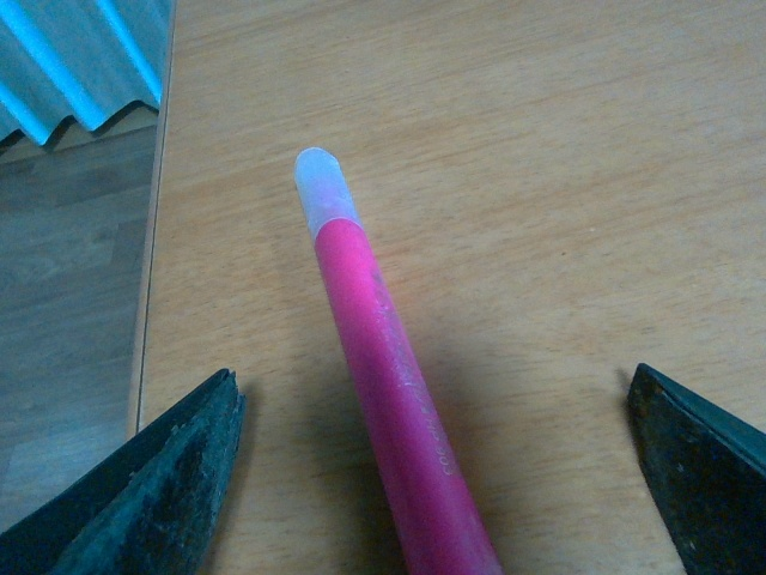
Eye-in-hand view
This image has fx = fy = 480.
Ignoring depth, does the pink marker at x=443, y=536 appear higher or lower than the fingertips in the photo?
In the photo, the pink marker at x=443, y=536 appears lower than the fingertips.

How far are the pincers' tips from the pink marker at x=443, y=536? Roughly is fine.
About 3cm from the pink marker at x=443, y=536.

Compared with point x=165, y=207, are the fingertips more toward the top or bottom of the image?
The fingertips are nearer the bottom of the image than point x=165, y=207.

